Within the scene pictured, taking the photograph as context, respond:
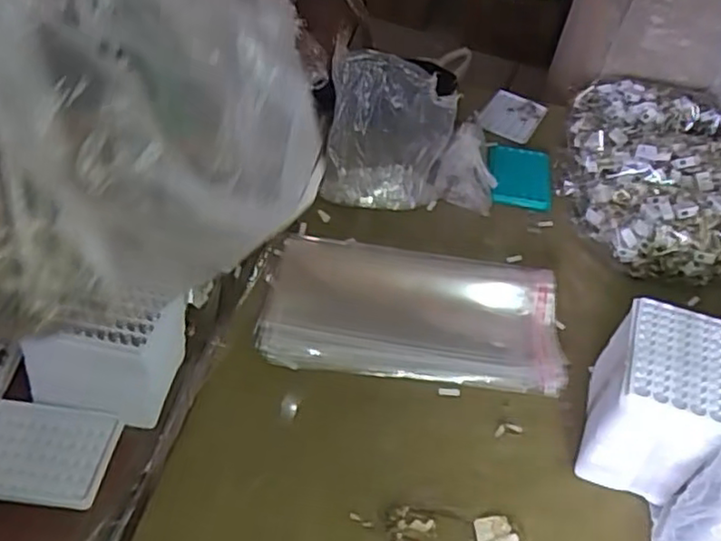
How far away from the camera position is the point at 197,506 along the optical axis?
633mm

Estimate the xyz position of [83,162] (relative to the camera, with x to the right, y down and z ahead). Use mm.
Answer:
(-107, -43, 261)

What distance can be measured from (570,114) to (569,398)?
20.05 inches

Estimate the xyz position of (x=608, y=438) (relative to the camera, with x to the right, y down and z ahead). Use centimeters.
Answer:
(23.3, 15.6, 61.0)

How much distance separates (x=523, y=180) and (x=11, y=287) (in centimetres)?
78.8

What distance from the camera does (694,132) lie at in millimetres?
957

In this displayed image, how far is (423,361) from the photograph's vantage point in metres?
0.746

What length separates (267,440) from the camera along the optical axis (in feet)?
2.224

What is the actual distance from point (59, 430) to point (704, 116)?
37.88 inches

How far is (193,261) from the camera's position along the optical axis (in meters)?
0.358

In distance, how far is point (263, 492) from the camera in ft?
2.111

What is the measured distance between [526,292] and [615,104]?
16.26 inches

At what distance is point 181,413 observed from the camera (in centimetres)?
71.2

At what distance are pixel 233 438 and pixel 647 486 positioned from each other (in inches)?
16.08

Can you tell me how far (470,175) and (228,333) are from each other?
39.2cm

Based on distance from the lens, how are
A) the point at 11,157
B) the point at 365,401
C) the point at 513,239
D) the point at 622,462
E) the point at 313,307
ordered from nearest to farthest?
1. the point at 11,157
2. the point at 622,462
3. the point at 365,401
4. the point at 313,307
5. the point at 513,239

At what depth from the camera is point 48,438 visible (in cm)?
69.3

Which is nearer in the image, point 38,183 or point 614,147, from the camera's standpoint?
point 38,183

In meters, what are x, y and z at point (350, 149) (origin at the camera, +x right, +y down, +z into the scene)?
(-0.013, -0.167, 0.894)

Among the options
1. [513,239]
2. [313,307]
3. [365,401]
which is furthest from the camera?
[513,239]

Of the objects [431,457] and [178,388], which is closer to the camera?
[431,457]

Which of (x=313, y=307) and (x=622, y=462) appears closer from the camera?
(x=622, y=462)

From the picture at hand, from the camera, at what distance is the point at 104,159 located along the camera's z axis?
0.262m
